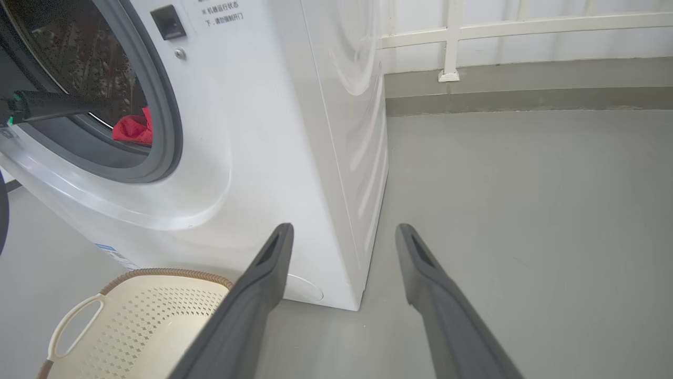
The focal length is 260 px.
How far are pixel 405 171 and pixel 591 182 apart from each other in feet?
1.28

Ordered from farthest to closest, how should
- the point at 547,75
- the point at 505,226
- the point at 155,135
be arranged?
the point at 547,75
the point at 505,226
the point at 155,135

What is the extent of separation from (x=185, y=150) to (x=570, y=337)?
0.56m

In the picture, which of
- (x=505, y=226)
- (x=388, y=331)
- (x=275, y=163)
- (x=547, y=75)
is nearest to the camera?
(x=275, y=163)

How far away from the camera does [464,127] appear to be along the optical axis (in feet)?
2.54

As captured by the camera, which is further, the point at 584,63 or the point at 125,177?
the point at 584,63

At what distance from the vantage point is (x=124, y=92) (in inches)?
18.31

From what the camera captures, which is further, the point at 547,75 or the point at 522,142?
the point at 547,75

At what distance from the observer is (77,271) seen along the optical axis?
0.65 m

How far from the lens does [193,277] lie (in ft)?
1.34

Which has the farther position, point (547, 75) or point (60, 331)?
point (547, 75)

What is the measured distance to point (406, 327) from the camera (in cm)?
40.1

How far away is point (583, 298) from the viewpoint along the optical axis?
377 millimetres

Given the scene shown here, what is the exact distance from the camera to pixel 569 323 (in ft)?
1.17

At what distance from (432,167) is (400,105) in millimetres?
296

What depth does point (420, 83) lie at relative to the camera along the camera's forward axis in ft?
2.89

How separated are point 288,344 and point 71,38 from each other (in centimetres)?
59.9

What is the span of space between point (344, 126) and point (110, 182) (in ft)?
1.16

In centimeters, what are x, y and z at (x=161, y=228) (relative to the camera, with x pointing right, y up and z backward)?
(-26.2, -6.1, -38.4)

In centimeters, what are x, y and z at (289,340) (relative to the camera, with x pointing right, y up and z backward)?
(-7.6, -25.2, -42.2)

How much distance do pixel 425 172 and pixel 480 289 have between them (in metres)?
0.31

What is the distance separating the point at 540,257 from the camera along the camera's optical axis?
43.8 centimetres

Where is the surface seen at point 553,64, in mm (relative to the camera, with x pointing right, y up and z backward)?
(729, 413, -830)
